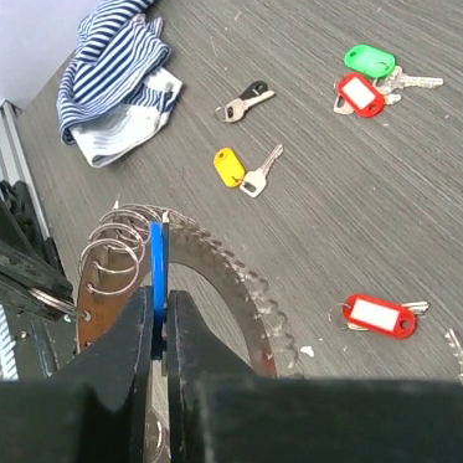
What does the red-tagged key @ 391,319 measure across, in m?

0.02 m

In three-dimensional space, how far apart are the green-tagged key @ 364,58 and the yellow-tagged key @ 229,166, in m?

0.15 m

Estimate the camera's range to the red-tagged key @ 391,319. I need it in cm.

32 cm

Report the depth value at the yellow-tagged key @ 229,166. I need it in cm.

46 cm

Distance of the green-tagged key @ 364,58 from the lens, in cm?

41 cm

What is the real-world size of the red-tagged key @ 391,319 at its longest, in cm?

5 cm

